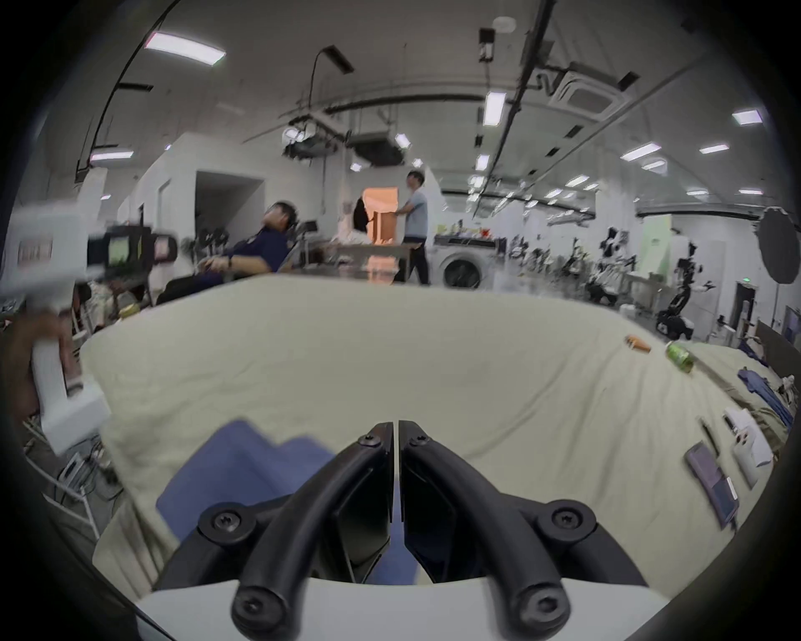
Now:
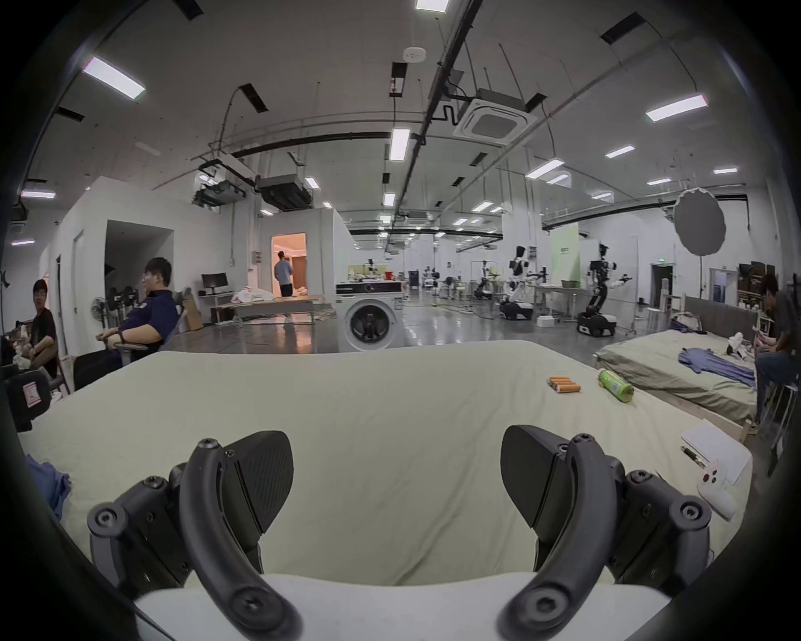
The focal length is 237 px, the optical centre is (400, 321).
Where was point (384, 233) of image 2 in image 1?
[475, 196]
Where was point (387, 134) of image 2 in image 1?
[481, 98]
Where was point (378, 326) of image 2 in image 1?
[469, 281]
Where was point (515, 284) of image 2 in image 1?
[604, 267]
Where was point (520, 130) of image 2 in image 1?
[615, 108]
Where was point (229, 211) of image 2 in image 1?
[320, 164]
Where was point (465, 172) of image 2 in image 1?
[560, 143]
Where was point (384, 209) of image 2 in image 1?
[476, 172]
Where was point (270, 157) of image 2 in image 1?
[360, 115]
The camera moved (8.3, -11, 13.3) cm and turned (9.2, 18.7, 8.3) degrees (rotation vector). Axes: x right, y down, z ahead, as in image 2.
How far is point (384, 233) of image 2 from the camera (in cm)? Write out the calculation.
In image 1: (475, 196)
Lens distortion: too large to triangulate
Depth ≈ 779.9 cm
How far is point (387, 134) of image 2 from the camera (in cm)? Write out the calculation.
In image 1: (481, 98)
Lens distortion: too large to triangulate
Depth ≈ 366.9 cm
